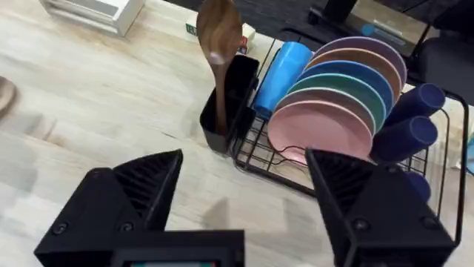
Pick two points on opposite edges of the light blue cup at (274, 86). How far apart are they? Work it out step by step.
True size ≈ 16.2 cm
Edges: (257, 113), (302, 44)
Apparent size = √((302 - 257)² + (113 - 44)²) = 82 px
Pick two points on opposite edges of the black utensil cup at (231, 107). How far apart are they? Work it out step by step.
True size ≈ 17.4 cm
Edges: (211, 148), (255, 60)
Apparent size = √((255 - 211)² + (148 - 60)²) = 98 px
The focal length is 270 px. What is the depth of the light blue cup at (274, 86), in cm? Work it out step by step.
Distance = focal length · true size / apparent size = 270 · 16.2 / 82 = 53.3 cm
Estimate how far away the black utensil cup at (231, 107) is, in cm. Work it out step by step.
Distance = focal length · true size / apparent size = 270 · 17.4 / 98 = 47.9 cm
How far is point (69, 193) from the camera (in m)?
0.48
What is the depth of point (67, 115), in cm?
53.0
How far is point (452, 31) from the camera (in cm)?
128.4
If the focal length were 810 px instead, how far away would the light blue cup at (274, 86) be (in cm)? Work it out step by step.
Distance = focal length · true size / apparent size = 810 · 16.2 / 82 = 160.0 cm
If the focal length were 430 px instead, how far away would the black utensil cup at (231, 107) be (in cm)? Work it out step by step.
Distance = focal length · true size / apparent size = 430 · 17.4 / 98 = 76.3 cm
